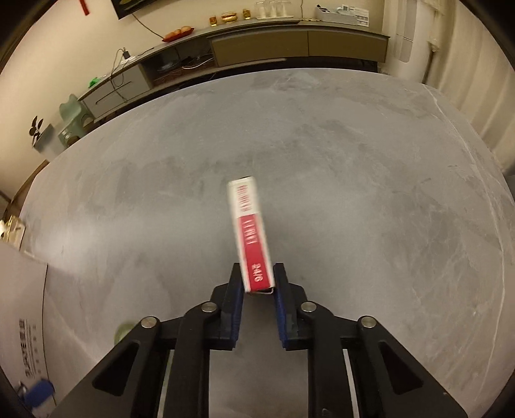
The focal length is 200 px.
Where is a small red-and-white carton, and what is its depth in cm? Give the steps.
Location: (251, 238)
Edges: (236, 238), (264, 232)
Size in pixels = sqrt((264 - 236)^2 + (238 - 232)^2) = 29 px
True size: about 1.6 cm
Distance = focal length * true size / size in pixels = 200 * 1.6 / 29 = 11.0 cm
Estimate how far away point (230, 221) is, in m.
0.162
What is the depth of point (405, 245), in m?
0.129
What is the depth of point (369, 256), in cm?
13.2
